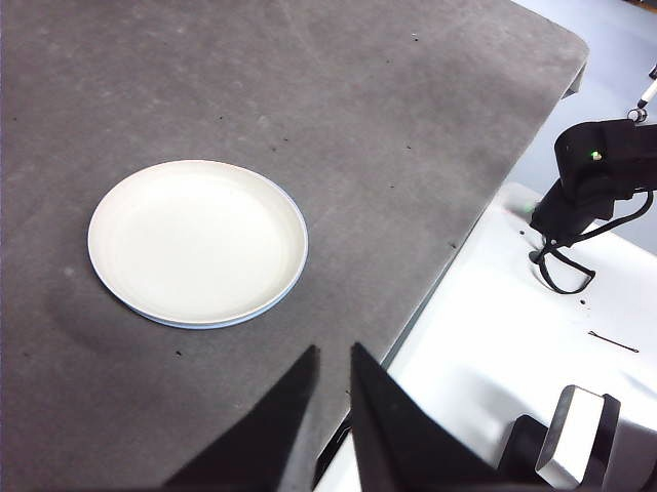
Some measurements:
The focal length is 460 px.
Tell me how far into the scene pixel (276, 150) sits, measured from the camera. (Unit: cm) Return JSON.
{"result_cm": 58.1}

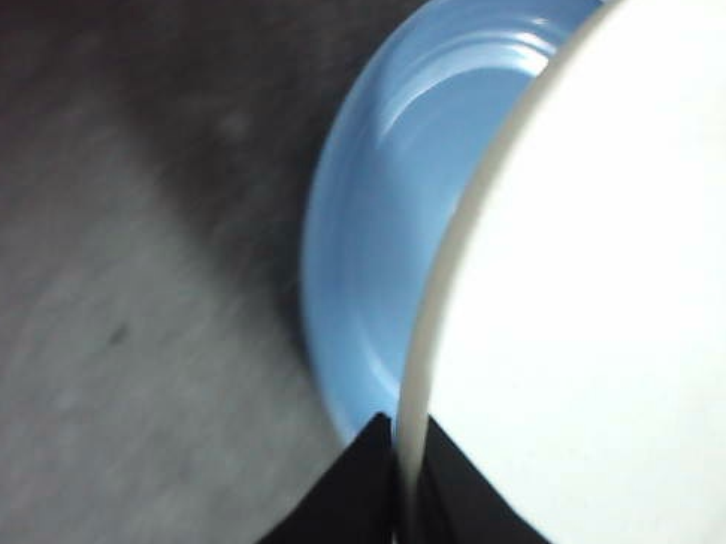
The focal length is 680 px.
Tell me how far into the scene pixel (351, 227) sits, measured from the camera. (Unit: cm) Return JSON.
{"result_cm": 22.9}

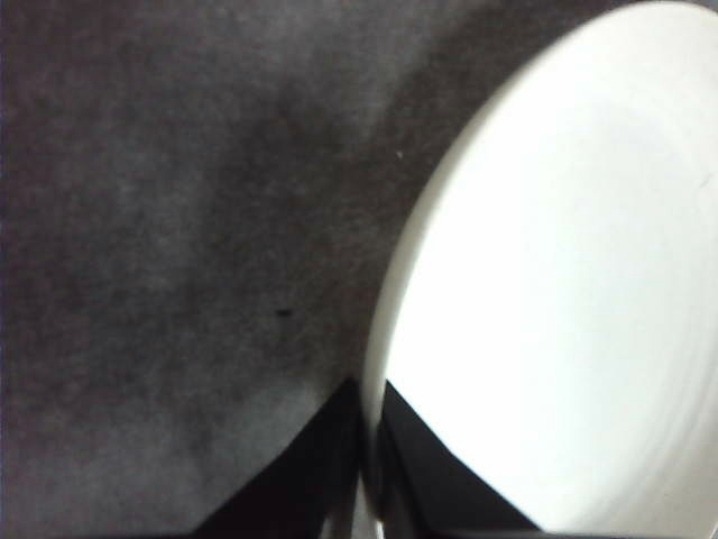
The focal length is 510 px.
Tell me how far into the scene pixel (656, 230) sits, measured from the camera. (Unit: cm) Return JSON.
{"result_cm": 17.2}

